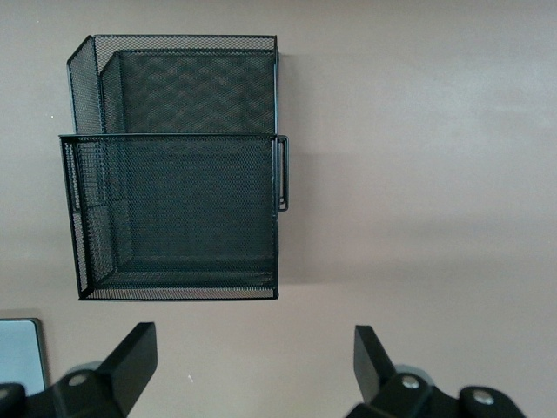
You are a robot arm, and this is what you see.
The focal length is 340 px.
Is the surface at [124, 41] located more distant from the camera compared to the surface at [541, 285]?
no
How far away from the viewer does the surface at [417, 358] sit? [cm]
Its depth is about 58.3 centimetres.
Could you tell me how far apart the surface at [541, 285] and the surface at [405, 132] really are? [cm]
It's about 35.2 centimetres.
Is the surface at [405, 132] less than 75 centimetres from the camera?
yes
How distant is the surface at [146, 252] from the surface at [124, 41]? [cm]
Close to 31.9 centimetres.
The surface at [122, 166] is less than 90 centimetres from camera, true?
yes
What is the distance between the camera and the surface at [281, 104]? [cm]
Depth: 51.8 centimetres.
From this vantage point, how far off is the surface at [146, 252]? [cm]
I'd say 54.9 centimetres.
